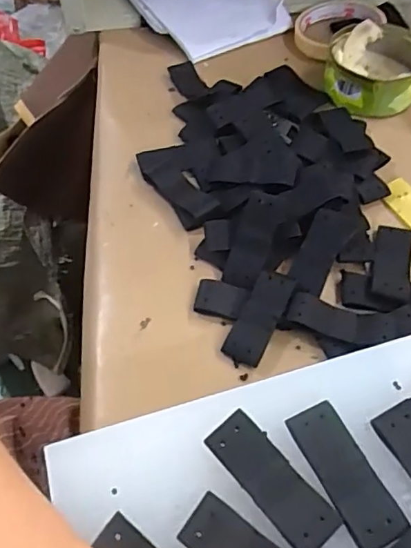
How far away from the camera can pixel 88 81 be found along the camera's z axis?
575 millimetres

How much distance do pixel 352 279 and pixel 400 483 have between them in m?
0.14

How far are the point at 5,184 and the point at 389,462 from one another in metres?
0.59

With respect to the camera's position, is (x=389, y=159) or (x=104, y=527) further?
(x=389, y=159)

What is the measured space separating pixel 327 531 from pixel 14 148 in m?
0.57

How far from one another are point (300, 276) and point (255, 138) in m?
0.14

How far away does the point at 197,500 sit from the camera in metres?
0.26

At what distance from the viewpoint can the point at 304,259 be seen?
370mm

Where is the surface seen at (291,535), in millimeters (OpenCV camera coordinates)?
(38, 117, 248)

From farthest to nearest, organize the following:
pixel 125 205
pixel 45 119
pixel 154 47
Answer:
pixel 45 119 → pixel 154 47 → pixel 125 205

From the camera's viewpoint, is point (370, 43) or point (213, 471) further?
point (370, 43)

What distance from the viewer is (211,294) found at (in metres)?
0.36

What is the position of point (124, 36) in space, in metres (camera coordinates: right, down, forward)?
(-0.087, -0.255, 0.555)

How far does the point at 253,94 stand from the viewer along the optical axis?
47.5cm

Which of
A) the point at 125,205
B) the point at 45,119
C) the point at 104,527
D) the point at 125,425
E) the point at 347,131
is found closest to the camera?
the point at 104,527

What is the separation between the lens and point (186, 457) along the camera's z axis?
0.27 metres

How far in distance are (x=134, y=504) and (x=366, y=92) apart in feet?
1.22

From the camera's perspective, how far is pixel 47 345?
933mm

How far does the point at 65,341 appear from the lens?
0.94 metres

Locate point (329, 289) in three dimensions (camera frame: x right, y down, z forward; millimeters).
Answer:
(84, 10, 366)

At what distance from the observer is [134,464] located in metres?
0.27

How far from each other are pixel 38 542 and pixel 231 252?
8.58 inches

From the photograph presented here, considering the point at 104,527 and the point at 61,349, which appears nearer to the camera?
the point at 104,527
